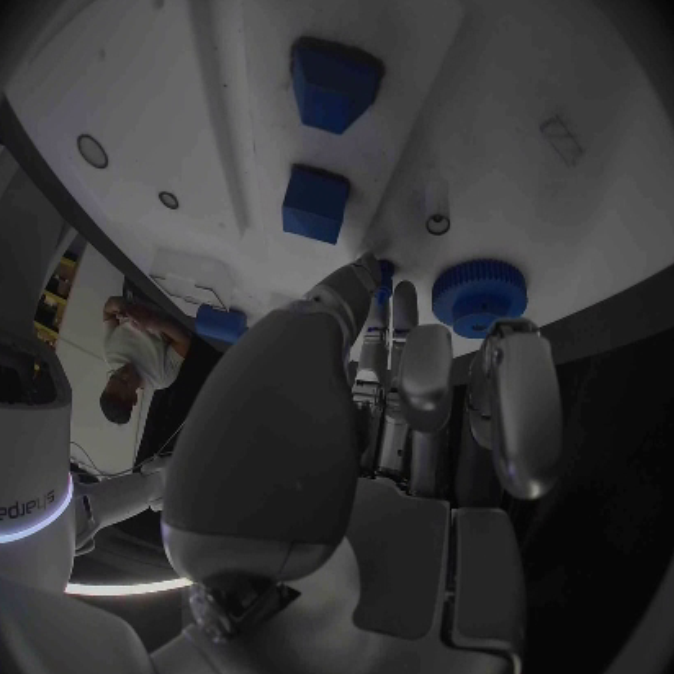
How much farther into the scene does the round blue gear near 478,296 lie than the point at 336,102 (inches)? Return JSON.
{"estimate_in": 2.9}
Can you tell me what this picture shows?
A grey robotic hand reaches over a pale work surface scattered with blue objects, while a person appears in the background.
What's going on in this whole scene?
A robot hand with several grey fingers is working at a light-coloured table that holds blue blocks and a toothed blue wheel. Off to the left, a person in a light shirt is near part of a white robot with a glowing light strip. The view is dim and curved at the edges, as if seen through a wide-angle lens.
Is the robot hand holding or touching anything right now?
Yes, it appears to be pinching a small blue object between its thumb and a finger.
